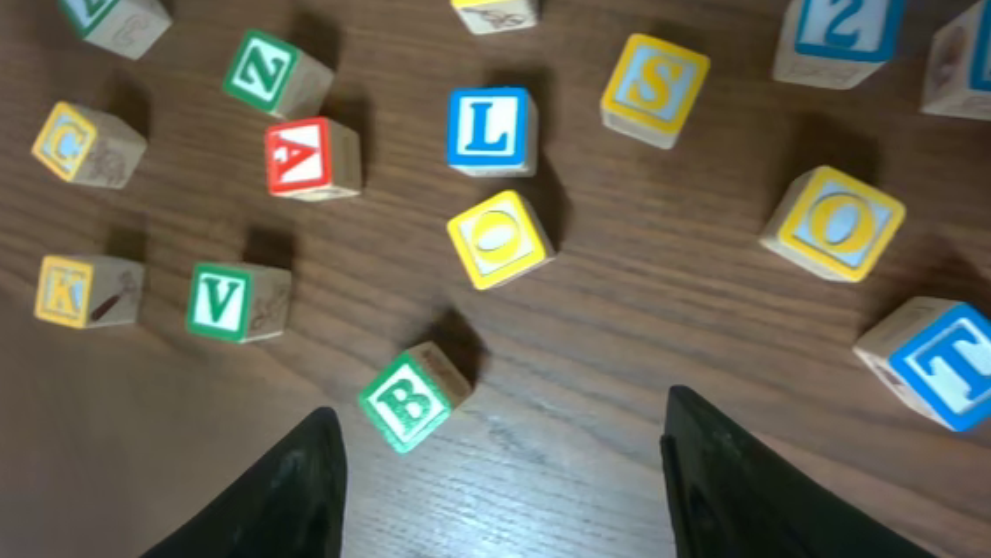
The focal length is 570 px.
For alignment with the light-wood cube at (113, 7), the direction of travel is left.
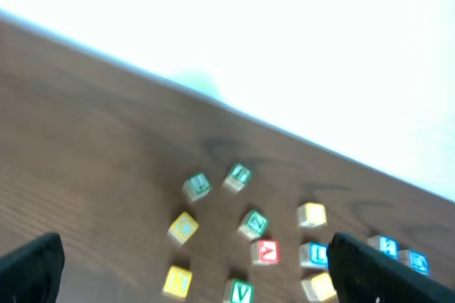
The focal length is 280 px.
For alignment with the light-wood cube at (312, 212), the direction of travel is right.
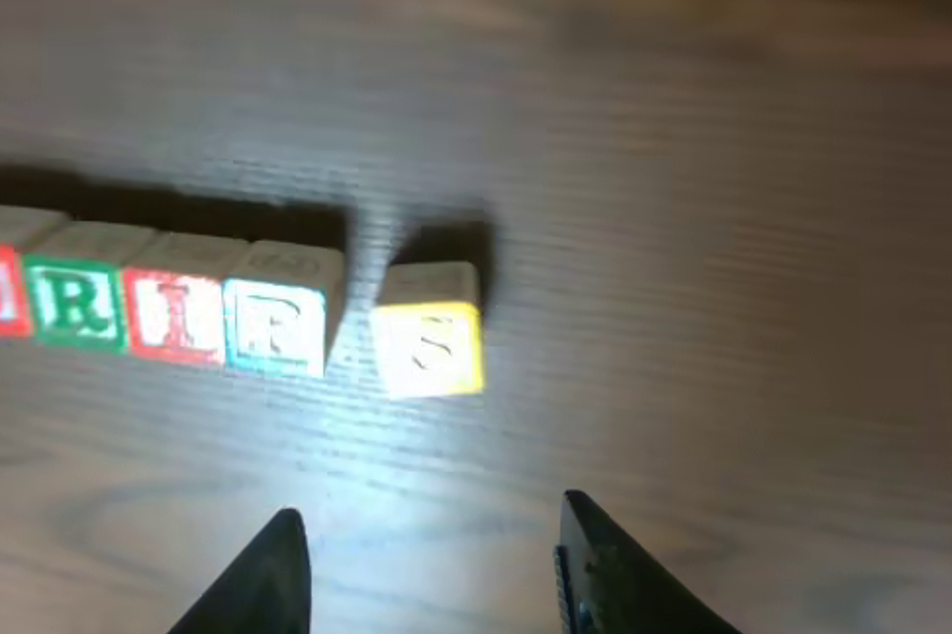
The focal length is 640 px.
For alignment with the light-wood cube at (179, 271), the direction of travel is left.
